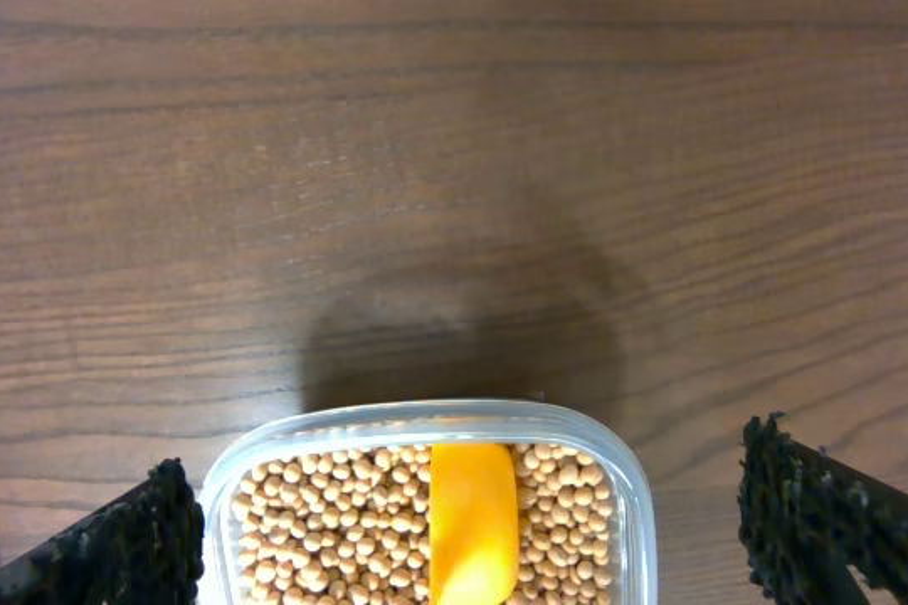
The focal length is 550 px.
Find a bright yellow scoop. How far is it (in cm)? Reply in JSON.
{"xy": [475, 489], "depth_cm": 18.9}
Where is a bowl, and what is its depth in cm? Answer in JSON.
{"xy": [448, 420], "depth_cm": 18.2}
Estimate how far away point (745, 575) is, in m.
0.265
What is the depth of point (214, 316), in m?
0.249
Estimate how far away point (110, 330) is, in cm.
25.1
